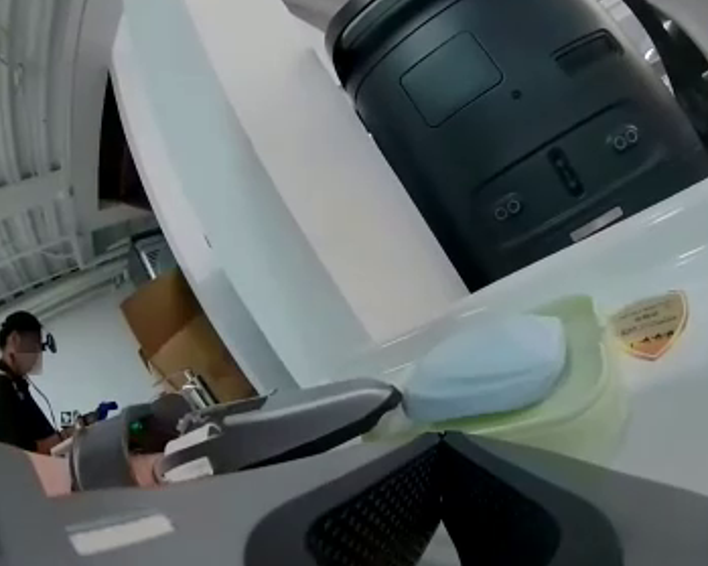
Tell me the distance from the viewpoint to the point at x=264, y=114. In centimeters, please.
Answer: It's roughly 37.7 cm from the lens.
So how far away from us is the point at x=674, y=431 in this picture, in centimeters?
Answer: That's 6.3 cm.
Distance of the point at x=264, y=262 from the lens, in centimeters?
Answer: About 40.2 cm.
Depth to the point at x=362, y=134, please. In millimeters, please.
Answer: The point at x=362, y=134 sits about 495 mm away.
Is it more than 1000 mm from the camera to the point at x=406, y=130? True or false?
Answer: false
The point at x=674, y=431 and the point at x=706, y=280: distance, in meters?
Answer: I get 0.064 m.
